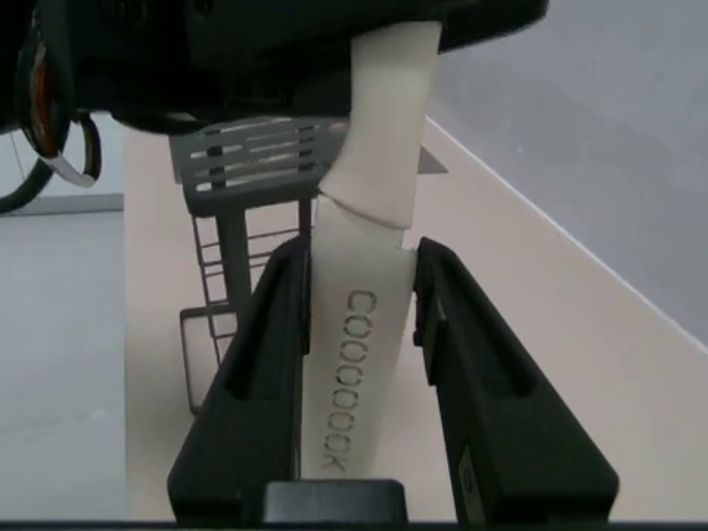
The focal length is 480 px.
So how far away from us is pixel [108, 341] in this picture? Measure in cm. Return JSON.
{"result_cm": 121.9}
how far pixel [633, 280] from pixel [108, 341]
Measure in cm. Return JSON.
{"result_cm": 117.7}
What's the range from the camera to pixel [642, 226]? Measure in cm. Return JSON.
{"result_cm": 60.7}
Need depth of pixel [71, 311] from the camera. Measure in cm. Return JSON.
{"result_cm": 128.2}
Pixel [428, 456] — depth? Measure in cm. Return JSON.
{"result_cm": 36.7}
